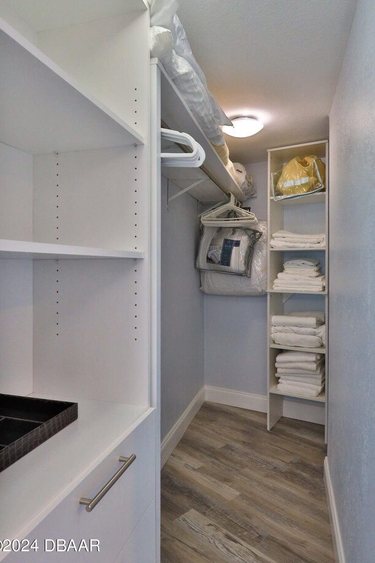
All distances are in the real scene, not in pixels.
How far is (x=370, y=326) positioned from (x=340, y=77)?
133cm

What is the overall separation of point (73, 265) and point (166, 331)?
129 centimetres

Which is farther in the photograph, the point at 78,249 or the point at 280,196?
the point at 280,196

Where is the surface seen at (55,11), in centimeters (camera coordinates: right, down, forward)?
(-41, -83, 107)

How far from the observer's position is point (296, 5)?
1.28 meters

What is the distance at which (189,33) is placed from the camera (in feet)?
4.78

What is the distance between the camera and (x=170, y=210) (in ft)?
8.08

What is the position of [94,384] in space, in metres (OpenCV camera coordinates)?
(-0.31, 0.35, 1.19)

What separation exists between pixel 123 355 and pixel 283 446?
1.91 m

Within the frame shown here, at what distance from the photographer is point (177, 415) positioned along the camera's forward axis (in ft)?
8.66

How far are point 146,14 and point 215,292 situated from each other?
7.43 feet

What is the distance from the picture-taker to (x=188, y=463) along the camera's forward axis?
2315 millimetres

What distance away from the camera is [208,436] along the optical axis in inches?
105

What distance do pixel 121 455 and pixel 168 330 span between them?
152cm

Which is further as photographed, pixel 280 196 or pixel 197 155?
pixel 280 196

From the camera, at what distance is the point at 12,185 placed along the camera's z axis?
3.71ft

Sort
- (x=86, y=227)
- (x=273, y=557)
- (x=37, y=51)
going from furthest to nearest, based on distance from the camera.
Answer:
(x=273, y=557)
(x=86, y=227)
(x=37, y=51)

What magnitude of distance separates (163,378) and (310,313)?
1.30 metres

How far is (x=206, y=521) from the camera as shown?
181cm

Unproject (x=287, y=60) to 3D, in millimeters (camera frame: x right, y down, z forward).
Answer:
(467, -1032, 1622)

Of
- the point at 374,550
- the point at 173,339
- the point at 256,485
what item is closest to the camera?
the point at 374,550

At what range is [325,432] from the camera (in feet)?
8.64

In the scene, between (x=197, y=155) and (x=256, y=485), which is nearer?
(x=197, y=155)
